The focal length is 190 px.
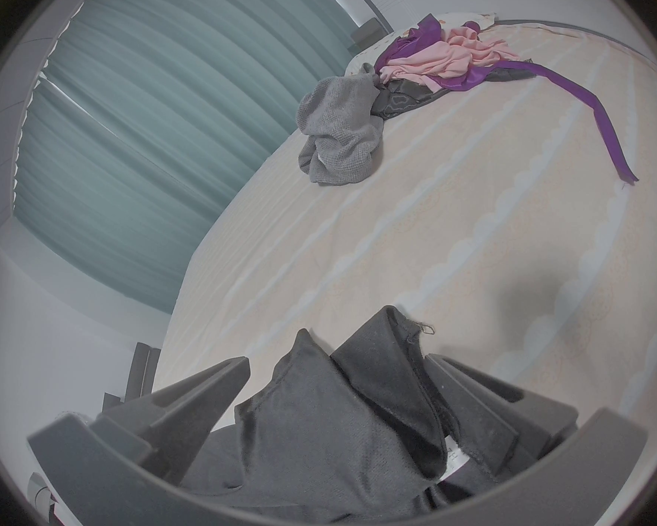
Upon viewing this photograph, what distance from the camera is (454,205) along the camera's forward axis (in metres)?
0.14

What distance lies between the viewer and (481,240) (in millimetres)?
117

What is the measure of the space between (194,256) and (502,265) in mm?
1515

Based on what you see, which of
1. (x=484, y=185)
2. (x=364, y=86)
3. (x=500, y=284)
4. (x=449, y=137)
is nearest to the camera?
(x=500, y=284)

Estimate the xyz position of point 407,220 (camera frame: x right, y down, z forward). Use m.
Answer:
(0.074, -0.040, 0.171)

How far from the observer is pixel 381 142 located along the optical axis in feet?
0.89

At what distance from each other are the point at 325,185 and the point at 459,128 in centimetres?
21.6

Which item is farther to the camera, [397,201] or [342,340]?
[397,201]

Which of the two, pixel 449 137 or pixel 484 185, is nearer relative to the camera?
pixel 484 185

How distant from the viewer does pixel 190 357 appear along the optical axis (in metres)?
0.39

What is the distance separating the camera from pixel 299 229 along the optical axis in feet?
0.96

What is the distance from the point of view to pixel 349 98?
0.24 meters

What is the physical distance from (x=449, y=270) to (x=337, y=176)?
0.678 ft

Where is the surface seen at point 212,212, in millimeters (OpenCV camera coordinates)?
(-944, -410, 1400)

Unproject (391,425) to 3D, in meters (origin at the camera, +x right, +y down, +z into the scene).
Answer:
(0.038, 0.101, 0.094)

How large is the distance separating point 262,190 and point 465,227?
636mm

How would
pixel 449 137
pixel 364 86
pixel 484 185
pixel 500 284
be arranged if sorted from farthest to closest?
pixel 364 86, pixel 449 137, pixel 484 185, pixel 500 284

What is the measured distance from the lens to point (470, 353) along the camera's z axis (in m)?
0.09

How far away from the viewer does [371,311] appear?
15.0cm

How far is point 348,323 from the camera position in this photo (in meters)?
0.16

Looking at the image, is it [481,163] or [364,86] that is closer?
[481,163]

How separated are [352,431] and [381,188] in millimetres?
235

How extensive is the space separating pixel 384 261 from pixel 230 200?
1.54 m
